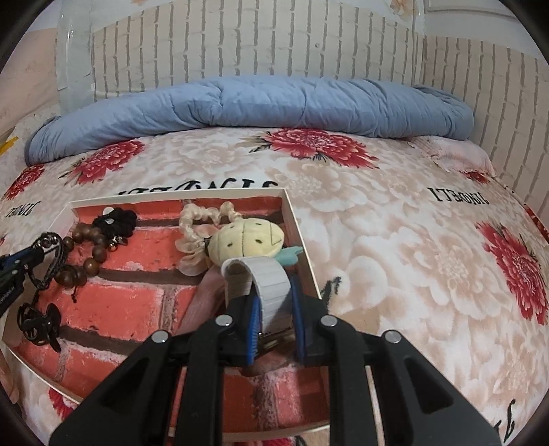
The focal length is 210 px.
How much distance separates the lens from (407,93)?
1.756 feet

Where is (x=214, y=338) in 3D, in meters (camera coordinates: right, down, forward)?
(-0.022, 0.040, 0.065)

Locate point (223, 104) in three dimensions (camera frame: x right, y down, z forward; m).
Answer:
(-0.146, -0.337, 0.512)

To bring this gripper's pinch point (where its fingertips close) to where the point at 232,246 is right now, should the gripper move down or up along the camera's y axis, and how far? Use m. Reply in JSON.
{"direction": "up", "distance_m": 0.020}

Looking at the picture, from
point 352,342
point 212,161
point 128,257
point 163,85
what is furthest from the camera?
point 163,85

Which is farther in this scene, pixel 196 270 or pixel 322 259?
pixel 322 259

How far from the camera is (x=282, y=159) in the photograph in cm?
37.9

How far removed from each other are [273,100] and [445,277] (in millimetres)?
575

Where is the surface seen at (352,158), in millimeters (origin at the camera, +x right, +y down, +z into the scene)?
(168, -144, 420)

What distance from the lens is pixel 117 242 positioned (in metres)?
0.192

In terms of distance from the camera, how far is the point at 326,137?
526mm

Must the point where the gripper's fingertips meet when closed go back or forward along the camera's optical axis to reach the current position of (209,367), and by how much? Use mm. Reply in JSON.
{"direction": "back", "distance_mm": 78}

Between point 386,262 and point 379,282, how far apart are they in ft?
0.096

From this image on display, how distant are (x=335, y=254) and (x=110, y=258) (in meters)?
0.250

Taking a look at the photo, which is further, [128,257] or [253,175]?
[253,175]

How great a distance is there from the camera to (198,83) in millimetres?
552

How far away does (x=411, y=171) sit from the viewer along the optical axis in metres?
0.414

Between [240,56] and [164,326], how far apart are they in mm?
1034

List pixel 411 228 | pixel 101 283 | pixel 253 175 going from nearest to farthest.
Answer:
pixel 101 283, pixel 411 228, pixel 253 175

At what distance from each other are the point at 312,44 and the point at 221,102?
0.623m

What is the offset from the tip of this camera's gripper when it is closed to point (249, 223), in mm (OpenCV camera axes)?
(-22, -38, 41)

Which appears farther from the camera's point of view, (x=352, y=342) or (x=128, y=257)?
(x=128, y=257)

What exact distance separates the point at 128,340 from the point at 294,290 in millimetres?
147

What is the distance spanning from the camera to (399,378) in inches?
1.65

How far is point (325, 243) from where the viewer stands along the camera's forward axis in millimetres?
226

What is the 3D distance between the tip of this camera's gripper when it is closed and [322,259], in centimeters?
9.3

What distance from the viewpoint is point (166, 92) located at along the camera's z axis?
1.640 ft
